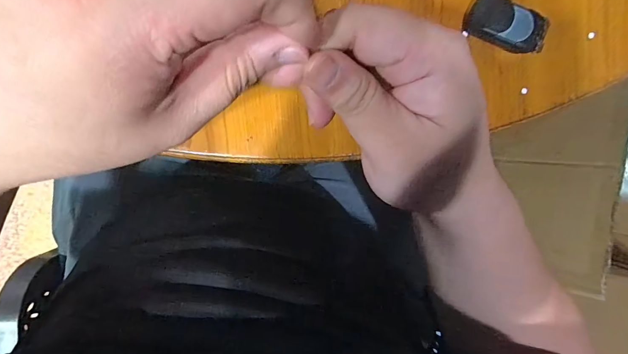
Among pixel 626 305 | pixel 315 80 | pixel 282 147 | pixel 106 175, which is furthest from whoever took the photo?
pixel 626 305

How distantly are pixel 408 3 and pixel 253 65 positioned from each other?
22.0 cm

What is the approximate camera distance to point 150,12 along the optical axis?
0.079m

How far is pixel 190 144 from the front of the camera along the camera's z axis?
10.84 inches

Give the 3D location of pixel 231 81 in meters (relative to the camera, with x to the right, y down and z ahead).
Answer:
(-0.032, -0.037, 0.126)

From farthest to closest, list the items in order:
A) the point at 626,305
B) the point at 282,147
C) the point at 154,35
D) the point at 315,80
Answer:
the point at 626,305
the point at 282,147
the point at 315,80
the point at 154,35

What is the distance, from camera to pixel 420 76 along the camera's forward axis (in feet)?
0.487

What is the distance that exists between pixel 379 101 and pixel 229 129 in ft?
0.535

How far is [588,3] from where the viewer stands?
1.004 feet

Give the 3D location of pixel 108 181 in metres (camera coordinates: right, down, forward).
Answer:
(-0.259, 0.005, 0.406)

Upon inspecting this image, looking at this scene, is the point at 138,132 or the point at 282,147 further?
the point at 282,147

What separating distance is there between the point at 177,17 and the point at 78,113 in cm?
4.0

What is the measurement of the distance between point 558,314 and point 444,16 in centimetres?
25.4

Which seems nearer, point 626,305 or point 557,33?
point 557,33

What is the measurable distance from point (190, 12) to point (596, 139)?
1.692 feet

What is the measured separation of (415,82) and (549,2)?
0.249m

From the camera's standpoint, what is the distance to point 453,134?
0.498 feet

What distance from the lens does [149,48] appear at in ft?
0.275

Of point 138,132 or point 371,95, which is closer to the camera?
point 138,132

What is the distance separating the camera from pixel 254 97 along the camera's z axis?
0.282m

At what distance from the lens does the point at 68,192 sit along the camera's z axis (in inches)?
16.50

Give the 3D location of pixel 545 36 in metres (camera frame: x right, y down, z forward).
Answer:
(0.201, -0.123, 0.304)

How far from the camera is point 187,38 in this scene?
0.088 m
